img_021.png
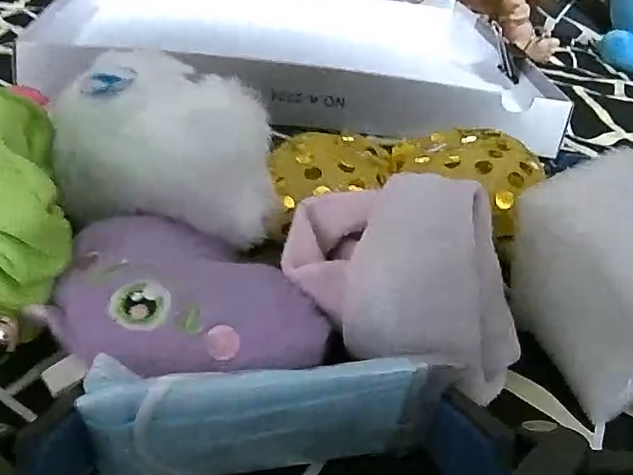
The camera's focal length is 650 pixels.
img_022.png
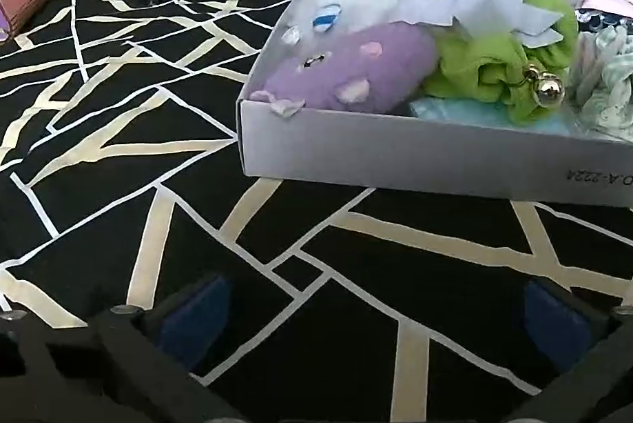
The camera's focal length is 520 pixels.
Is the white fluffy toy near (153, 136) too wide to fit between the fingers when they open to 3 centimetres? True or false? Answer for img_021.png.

true

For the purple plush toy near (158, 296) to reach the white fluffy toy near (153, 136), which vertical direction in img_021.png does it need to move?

up

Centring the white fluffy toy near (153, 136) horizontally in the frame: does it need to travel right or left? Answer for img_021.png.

right

